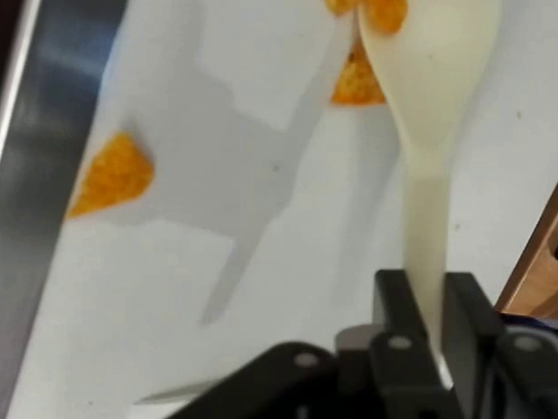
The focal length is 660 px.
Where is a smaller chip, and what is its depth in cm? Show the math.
Location: (119, 174)
Endpoints: (80, 215), (140, 151)
Size in the image = √((140 - 80)² + (215 - 151)²) = 88 px
Real size ≈ 1.9 cm
Depth = focal length × real size / size in the image = 660 × 1.9 / 88 = 14.2 cm
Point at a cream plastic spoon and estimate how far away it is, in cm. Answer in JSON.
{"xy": [427, 59], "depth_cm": 17.3}
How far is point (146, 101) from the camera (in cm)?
14.3
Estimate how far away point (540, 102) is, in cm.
23.8
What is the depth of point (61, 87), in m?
0.130
